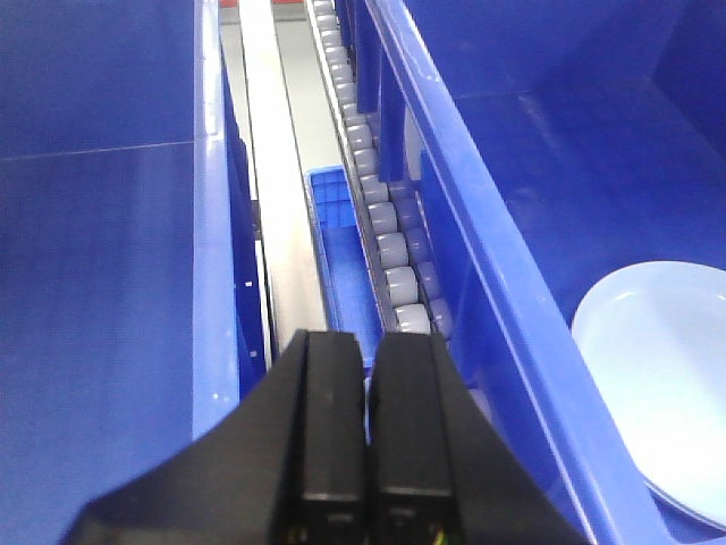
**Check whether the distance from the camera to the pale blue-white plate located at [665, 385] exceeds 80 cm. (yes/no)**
No

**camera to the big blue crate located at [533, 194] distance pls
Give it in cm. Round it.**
Maybe 48 cm.

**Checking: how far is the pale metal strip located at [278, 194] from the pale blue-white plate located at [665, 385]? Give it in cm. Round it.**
They're about 30 cm apart.

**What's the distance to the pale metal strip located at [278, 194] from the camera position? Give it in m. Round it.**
Looks like 0.44 m.

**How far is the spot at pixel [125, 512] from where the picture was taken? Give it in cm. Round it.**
The depth is 6 cm.

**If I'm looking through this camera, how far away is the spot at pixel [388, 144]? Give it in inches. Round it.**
Roughly 18 in from the viewpoint.

